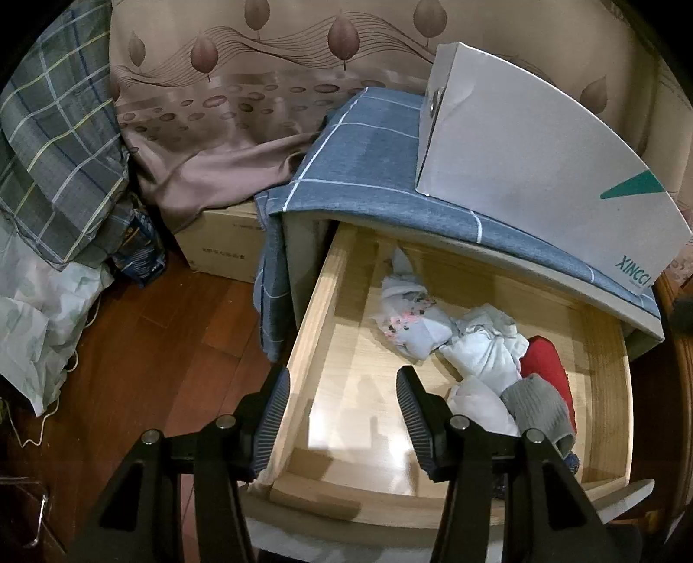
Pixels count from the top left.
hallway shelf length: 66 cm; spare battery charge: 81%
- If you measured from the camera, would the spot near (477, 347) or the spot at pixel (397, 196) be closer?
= spot at pixel (397, 196)
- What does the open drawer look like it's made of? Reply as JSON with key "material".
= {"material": "wood"}
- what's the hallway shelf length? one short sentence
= The hallway shelf is 66 cm long.
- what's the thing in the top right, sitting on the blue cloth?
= It's a white box with a green mark and green lettering on its side.
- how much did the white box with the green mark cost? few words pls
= Can't tell from the photo.
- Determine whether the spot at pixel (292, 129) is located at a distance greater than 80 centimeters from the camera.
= No
